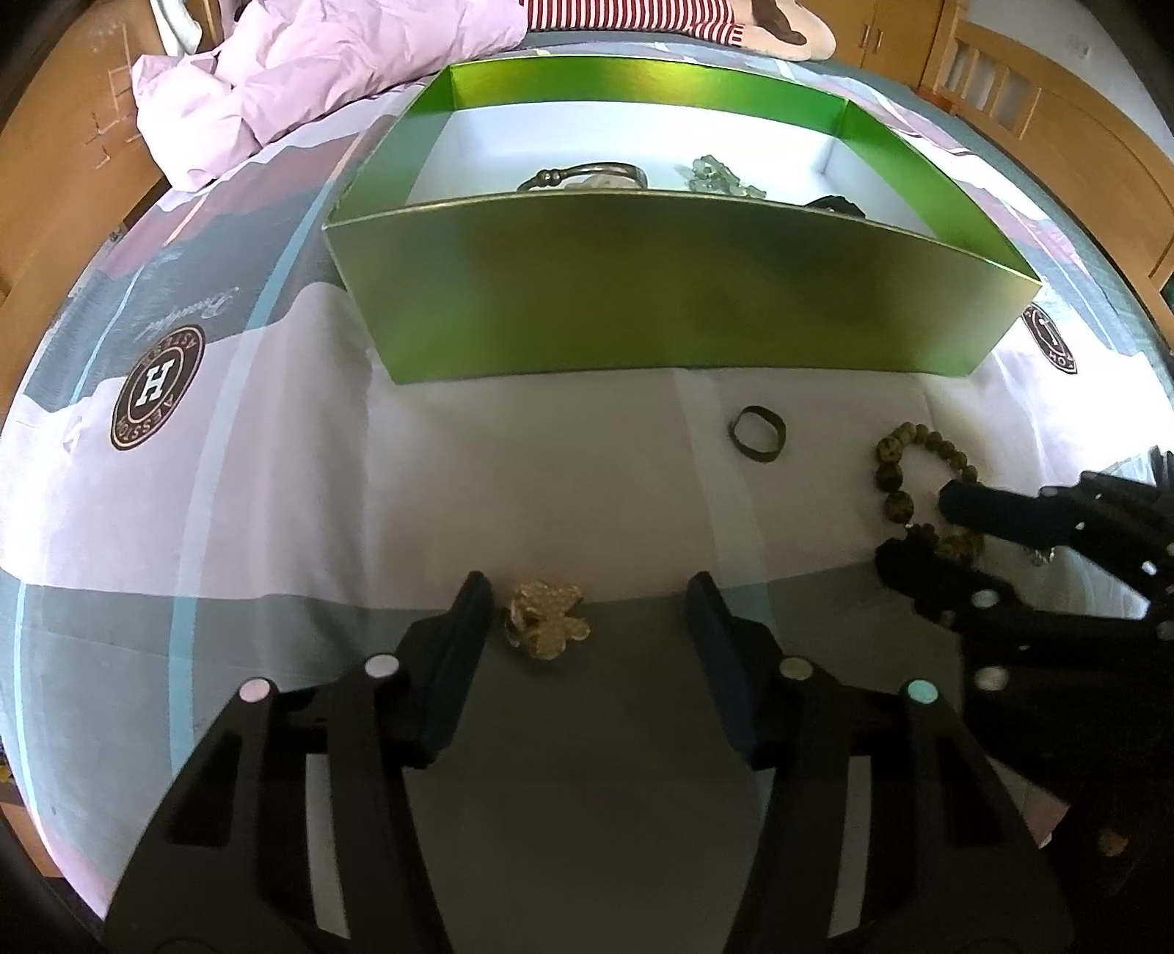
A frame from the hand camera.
**Question:** Could you tell me whether the gold brooch would fit into a gap 0.4 in wide? Return JSON.
**Answer:** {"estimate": false}

**Question:** Tell me how far it is between the gold brooch at <540, 624> and the green box at <511, 282>. In inches, please. Return JSON.
**Answer:** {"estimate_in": 3.7}

**Question:** If I'm looking through this camera, how far away is the gold brooch in inches? Return JSON.
**Answer:** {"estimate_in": 4.4}

